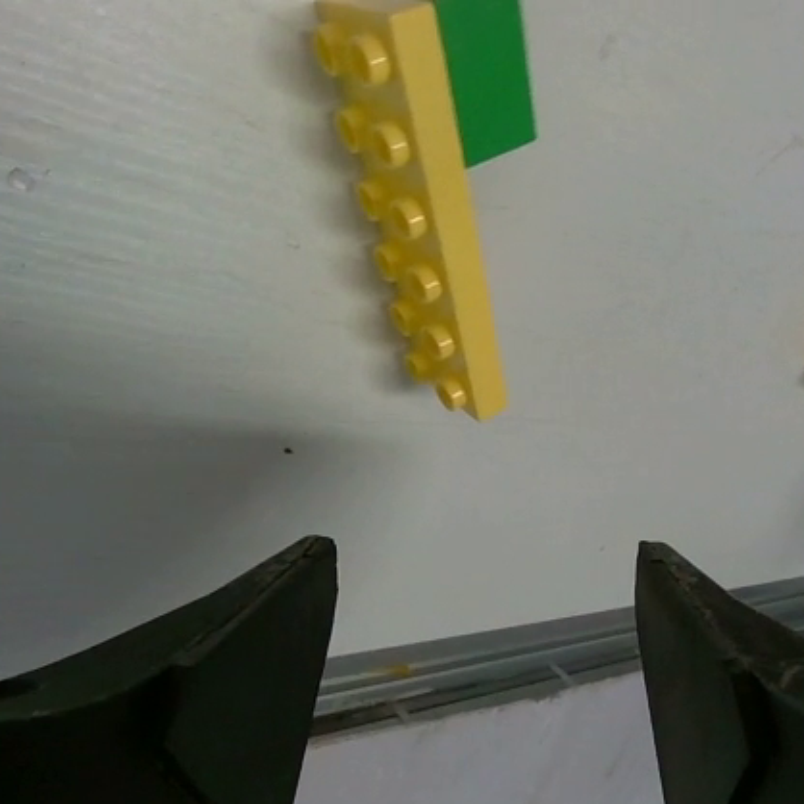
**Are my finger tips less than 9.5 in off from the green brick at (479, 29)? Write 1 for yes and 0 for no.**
1

